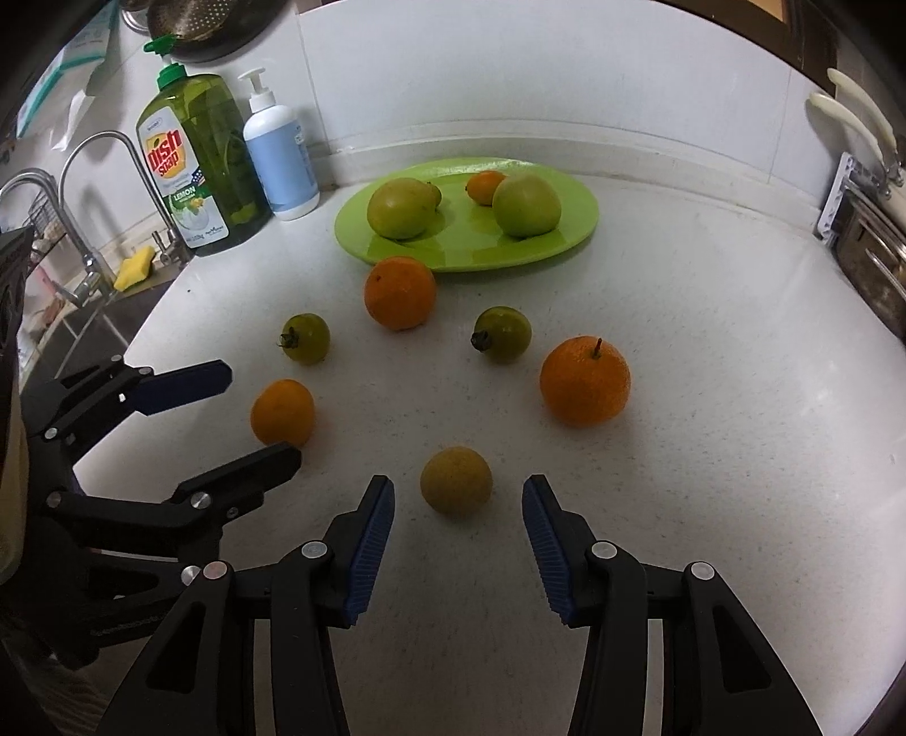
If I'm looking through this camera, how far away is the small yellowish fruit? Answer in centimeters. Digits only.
12.5
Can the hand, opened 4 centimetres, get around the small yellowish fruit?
yes
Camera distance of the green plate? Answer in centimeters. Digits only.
22.4
